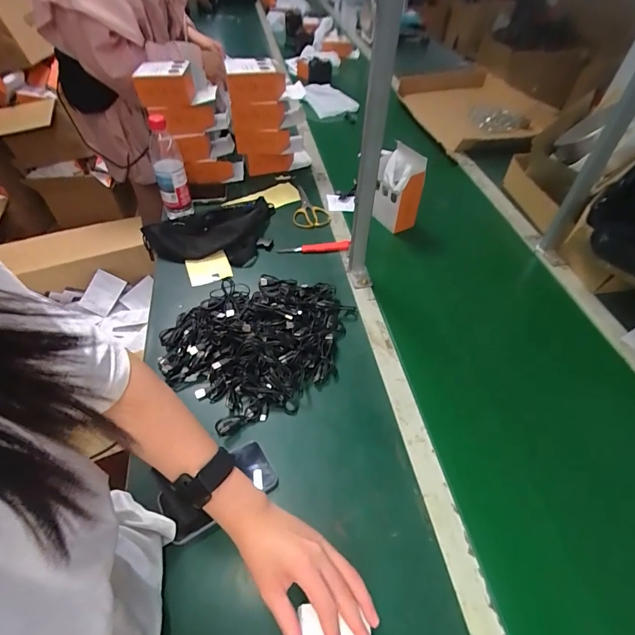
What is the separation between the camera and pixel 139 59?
2.879ft

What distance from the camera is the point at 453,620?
1.421 ft

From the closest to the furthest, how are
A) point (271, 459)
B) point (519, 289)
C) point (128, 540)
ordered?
point (128, 540)
point (271, 459)
point (519, 289)

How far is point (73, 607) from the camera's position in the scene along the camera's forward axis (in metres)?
0.256

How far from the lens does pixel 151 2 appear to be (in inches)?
35.67

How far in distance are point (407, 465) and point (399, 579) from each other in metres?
0.136

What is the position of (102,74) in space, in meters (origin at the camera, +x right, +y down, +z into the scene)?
(-0.486, -0.550, 0.862)

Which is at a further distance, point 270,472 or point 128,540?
point 270,472

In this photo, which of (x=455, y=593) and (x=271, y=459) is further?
(x=271, y=459)

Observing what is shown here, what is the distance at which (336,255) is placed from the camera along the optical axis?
84.7 centimetres

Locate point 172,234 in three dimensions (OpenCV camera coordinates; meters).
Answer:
(-0.323, -0.184, 0.844)

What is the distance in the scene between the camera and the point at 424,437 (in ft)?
1.868

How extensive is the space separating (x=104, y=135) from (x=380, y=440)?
3.837 feet

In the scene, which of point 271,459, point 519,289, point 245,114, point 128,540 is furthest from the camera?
point 245,114

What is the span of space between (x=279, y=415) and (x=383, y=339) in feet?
0.771

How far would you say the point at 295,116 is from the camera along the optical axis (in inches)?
40.95

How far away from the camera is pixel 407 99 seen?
149.9cm

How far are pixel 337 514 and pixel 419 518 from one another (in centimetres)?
10.8

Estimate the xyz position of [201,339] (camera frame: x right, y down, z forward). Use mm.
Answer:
(-200, 38, 659)

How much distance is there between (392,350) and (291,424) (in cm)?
22.4

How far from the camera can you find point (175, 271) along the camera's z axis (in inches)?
32.02

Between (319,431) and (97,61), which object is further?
(97,61)

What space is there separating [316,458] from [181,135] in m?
0.809
